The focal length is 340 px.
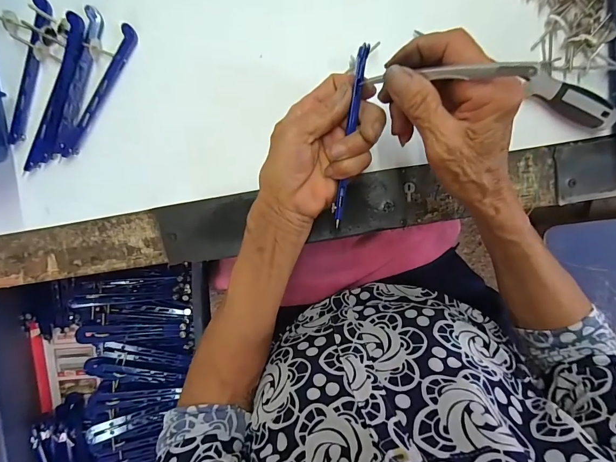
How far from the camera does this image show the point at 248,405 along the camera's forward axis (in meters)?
0.289

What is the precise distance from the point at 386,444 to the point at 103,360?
1.243ft

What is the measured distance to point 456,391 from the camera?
0.699ft

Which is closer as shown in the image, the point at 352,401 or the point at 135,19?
the point at 352,401

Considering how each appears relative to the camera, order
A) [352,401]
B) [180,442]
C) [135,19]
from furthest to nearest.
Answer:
[135,19] → [180,442] → [352,401]

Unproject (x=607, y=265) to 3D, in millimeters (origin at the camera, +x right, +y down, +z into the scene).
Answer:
(802, 92, 893)

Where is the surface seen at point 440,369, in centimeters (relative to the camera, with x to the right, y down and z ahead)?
(9.4, 9.9, 23.9)

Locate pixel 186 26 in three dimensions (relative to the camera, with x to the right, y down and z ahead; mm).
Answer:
(-103, -173, 294)

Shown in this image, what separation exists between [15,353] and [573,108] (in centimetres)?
69.8

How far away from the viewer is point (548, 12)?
0.292 meters

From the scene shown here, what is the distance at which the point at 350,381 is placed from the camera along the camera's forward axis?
242mm

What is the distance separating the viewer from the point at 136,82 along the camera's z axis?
0.970ft

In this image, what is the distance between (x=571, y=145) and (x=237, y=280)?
1.045ft

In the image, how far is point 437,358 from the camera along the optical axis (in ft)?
0.814

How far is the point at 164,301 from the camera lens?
0.437m

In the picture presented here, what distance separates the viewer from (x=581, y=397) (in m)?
0.241

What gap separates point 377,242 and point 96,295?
0.331 meters

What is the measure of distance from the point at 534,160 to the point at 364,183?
0.519 feet

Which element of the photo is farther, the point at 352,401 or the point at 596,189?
the point at 596,189

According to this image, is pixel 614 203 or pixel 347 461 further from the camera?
pixel 614 203

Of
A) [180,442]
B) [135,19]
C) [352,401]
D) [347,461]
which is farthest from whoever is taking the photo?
[135,19]

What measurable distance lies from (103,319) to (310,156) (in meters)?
0.330

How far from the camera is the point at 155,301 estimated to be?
1.426 feet
